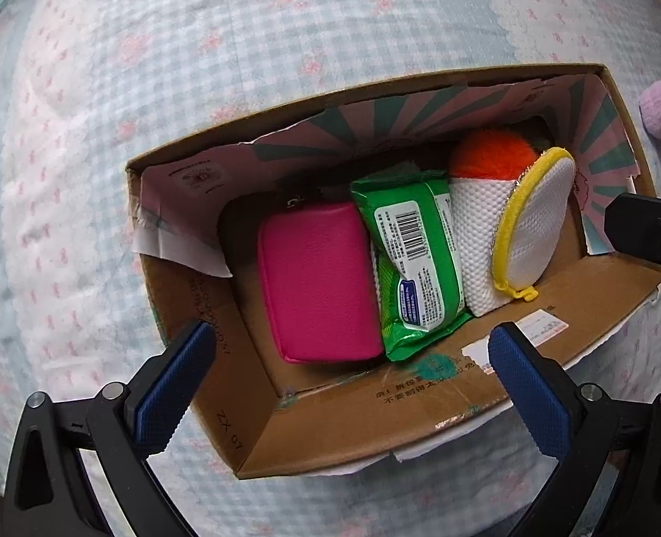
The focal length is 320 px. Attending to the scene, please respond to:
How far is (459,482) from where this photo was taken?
24.8 centimetres

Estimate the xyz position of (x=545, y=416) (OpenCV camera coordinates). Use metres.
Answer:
(0.058, 0.044, 0.069)

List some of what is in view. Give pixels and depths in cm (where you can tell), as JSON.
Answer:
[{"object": "orange plush", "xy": [489, 153], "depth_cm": 17.8}, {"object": "quilt", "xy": [247, 40], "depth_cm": 22.5}, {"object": "lilac scrunchie", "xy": [660, 111]}, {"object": "pink pouch", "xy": [316, 282], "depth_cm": 19.3}, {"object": "green wipes pack", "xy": [414, 261], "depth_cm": 18.4}, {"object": "open cardboard box", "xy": [353, 429], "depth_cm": 16.3}]

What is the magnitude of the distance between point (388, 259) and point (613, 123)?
0.20 m

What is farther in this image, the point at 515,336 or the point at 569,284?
the point at 569,284

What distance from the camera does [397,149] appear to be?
0.734 feet

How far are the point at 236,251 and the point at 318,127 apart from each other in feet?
0.37

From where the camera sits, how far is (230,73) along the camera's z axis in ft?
0.75

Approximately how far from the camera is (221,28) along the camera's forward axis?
22.4cm

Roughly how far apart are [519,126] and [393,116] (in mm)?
142

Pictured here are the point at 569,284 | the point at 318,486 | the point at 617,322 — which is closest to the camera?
the point at 617,322

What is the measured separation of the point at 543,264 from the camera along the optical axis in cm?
21.1

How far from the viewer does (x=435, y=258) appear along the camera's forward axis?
0.627ft

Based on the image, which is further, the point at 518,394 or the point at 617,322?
the point at 617,322

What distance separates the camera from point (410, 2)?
223 mm

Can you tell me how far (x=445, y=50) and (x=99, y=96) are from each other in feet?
1.11

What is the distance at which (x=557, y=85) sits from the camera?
155 mm

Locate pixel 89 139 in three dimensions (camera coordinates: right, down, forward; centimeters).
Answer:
(-23.8, -11.4, 23.1)
